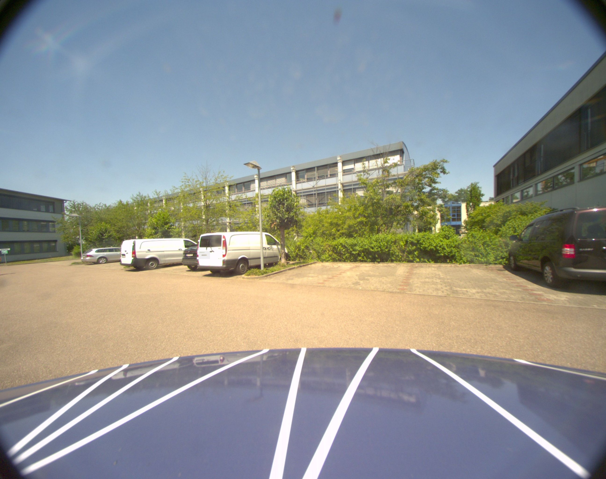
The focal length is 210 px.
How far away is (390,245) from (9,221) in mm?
49471

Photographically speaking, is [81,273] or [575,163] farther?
[81,273]

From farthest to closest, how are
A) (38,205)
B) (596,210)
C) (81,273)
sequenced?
(38,205), (81,273), (596,210)

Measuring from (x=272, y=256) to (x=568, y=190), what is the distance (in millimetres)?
18138

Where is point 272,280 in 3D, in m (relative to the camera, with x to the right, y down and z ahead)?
(-1.25, 1.51, 8.26)

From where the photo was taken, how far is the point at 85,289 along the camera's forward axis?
8.71m

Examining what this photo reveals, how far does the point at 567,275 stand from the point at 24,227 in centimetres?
5376

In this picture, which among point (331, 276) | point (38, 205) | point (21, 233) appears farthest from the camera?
point (38, 205)

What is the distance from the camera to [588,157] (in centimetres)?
1120

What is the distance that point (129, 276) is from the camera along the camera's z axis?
37.1 ft

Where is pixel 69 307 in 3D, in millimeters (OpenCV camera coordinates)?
(-6875, 1914, 6224)

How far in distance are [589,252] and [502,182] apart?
92.3ft

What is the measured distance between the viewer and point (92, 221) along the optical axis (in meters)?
31.4

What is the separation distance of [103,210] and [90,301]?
3845cm

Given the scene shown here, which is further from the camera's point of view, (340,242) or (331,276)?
(340,242)

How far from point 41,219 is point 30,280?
34.2 metres

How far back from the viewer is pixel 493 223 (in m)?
14.1

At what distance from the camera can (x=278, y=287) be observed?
7128 millimetres

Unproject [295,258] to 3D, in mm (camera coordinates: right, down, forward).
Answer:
(-516, 1040, 13259)

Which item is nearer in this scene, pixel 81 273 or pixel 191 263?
pixel 191 263

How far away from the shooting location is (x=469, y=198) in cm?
3144

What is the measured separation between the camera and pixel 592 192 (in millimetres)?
10966

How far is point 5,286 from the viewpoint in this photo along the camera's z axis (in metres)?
10.4
